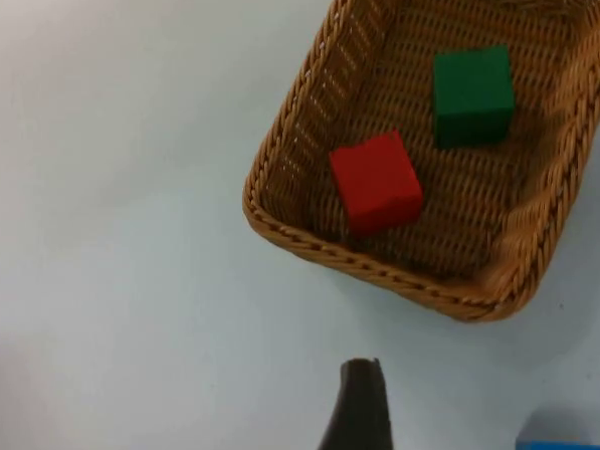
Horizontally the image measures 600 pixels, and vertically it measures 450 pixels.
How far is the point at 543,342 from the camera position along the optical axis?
1.339ft

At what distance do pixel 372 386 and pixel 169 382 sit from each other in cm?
36.2

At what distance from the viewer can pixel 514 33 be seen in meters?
0.473

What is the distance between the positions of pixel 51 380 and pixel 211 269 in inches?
5.54

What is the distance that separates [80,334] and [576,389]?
1.144 feet

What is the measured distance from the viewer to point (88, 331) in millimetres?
460

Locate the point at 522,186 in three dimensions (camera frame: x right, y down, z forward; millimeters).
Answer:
(154, -27, 426)

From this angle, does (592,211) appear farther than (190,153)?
No

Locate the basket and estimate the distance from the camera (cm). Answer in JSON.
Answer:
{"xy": [285, 140], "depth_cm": 41.9}

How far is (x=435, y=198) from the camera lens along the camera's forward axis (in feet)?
1.444

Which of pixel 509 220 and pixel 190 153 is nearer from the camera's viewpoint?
pixel 509 220

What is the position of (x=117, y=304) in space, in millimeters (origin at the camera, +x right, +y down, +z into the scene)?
(-138, 60, 464)

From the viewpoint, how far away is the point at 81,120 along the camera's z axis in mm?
522

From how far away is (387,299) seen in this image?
43.3cm

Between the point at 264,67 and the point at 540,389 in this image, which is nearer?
the point at 540,389

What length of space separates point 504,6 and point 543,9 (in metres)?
0.029

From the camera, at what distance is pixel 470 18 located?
1.587 feet

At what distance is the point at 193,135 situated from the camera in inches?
19.74
